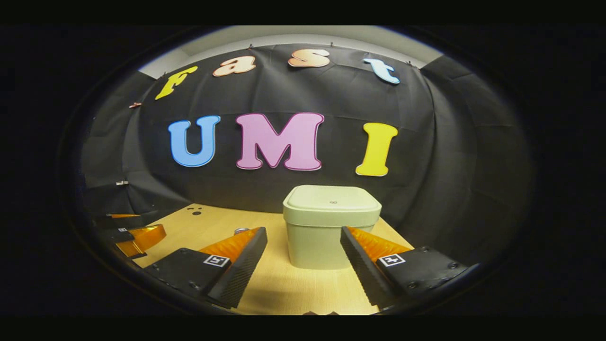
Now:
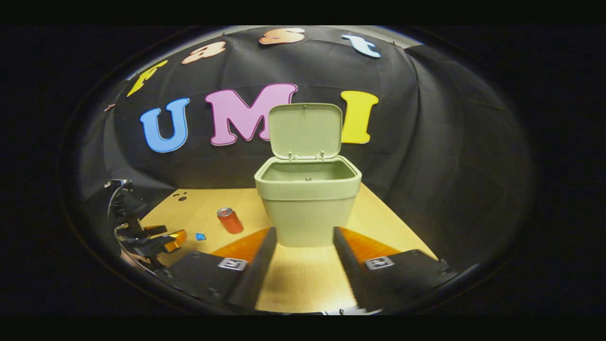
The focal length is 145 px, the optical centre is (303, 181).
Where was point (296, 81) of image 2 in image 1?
[323, 111]
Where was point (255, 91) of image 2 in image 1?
[284, 118]
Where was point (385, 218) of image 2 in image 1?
hidden
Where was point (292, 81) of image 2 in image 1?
[319, 110]
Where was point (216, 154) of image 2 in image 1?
[240, 176]
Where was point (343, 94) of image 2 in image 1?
[365, 126]
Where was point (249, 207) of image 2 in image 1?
hidden
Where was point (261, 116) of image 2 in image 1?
[288, 145]
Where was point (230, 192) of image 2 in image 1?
[248, 214]
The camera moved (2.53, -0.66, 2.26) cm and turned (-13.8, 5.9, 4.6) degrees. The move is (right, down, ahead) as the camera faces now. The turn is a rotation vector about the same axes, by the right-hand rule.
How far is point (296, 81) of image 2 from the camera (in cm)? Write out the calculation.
In image 1: (323, 111)
Lens distortion: too large to triangulate
Depth ~ 38.3 cm
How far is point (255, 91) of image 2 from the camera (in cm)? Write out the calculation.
In image 1: (284, 118)
Lens distortion: too large to triangulate
Depth ~ 38.6 cm
